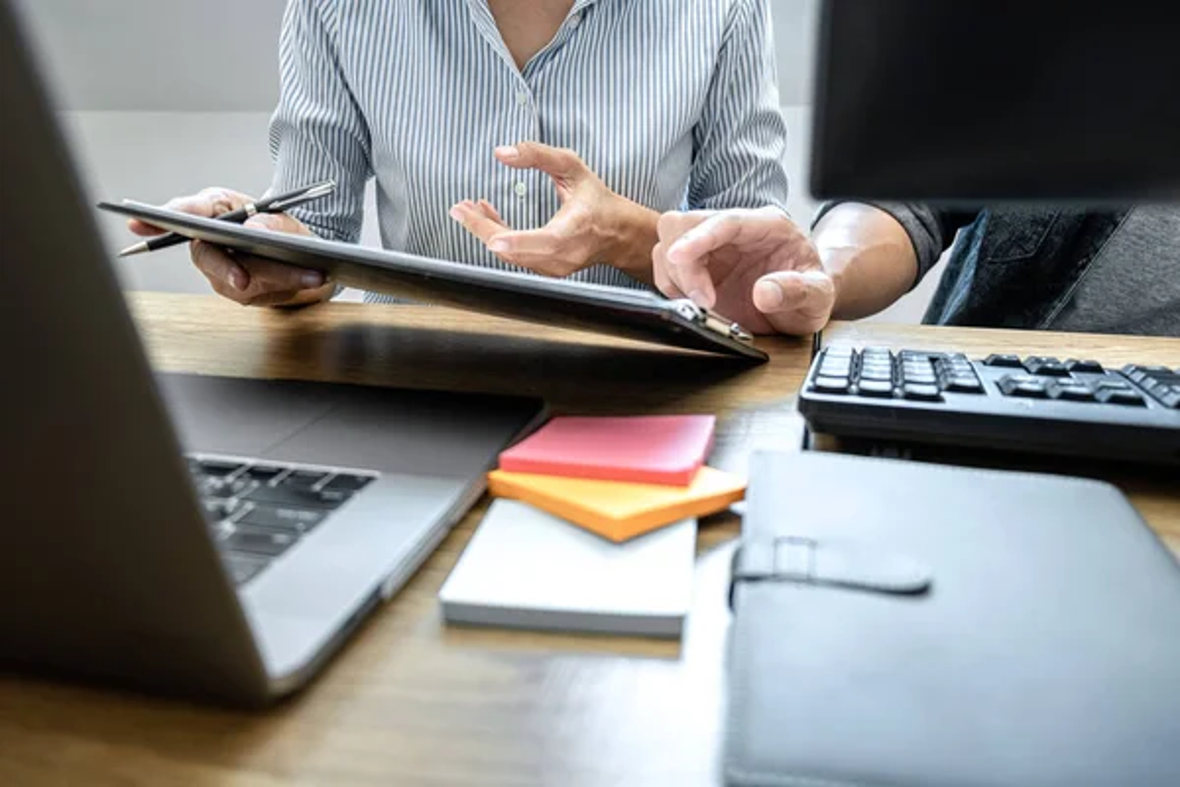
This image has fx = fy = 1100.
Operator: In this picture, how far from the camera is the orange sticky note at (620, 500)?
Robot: Roughly 37.3 centimetres from the viewpoint.
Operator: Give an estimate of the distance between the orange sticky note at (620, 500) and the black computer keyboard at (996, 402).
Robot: It comes to 16.8 centimetres.
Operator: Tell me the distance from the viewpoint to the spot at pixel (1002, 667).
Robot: Approximately 28.1 centimetres.
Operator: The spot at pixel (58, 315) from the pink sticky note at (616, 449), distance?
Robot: Roughly 22.6 centimetres in a straight line.
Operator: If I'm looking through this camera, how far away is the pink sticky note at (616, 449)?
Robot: Around 41.9 centimetres.
